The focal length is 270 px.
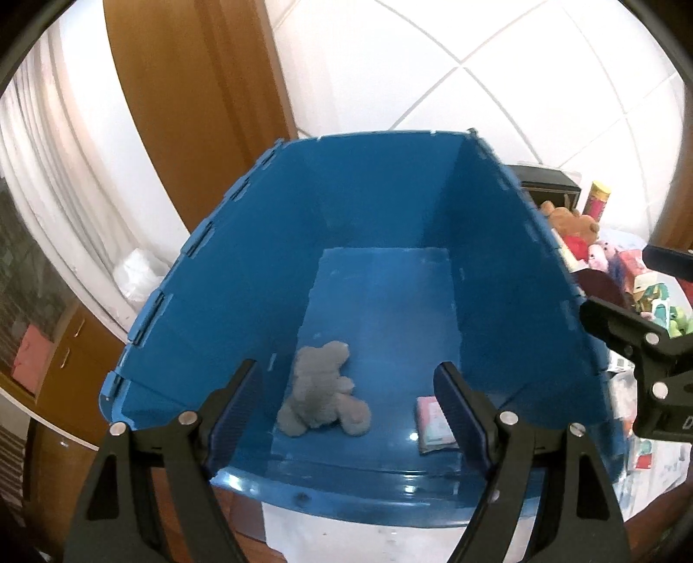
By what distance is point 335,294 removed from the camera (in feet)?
1.902

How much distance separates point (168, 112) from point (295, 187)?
0.412m

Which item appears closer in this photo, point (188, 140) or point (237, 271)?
point (237, 271)

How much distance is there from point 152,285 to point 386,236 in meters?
0.950

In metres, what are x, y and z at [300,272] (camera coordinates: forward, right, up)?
(0.542, -0.093, 0.043)

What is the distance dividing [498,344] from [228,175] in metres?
0.678

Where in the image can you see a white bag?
(138, 277)

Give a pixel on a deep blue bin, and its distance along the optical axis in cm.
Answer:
(216, 277), 30.3 cm

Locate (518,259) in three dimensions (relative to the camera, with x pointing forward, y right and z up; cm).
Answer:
(24.8, 19.1, 3.8)

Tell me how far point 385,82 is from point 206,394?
2.348 ft

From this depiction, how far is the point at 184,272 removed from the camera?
253mm

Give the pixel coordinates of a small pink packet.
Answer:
[433, 420]

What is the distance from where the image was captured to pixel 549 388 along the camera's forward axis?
165 millimetres

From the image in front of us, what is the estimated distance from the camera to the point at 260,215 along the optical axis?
15.68 inches

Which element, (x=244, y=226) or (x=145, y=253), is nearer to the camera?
(x=244, y=226)

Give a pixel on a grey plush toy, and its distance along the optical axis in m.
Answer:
(320, 389), 0.385 m

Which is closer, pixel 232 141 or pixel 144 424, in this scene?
pixel 144 424

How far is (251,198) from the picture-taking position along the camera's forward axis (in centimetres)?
37.3

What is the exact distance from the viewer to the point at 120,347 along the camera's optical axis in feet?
3.093

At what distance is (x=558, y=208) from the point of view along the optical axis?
0.491m

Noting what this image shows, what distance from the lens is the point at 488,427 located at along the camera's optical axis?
0.220 ft
